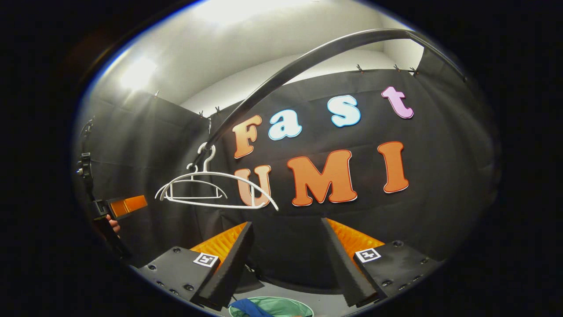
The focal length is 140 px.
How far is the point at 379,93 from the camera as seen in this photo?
0.598 m

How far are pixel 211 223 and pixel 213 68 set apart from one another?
2.158 metres

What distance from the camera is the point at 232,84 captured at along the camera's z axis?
1.479 metres

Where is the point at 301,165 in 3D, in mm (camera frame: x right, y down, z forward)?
(103, 21, 747)

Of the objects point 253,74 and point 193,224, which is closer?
point 193,224

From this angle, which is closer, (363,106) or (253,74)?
(363,106)

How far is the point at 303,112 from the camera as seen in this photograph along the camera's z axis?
798mm

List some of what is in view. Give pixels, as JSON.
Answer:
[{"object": "hamper", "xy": [285, 304]}]

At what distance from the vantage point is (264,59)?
143.3 centimetres

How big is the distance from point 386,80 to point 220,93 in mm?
1857

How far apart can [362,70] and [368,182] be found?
0.849m

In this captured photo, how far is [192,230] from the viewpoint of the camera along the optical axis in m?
0.787

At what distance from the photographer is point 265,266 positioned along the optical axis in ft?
2.539

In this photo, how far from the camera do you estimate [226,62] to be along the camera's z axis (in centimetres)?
134.7

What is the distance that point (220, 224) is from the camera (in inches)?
40.18

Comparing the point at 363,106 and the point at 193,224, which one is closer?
the point at 363,106

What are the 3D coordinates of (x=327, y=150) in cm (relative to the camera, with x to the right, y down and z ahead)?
(23.2, -6.4, 69.5)

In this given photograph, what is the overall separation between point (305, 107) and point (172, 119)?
1131 mm
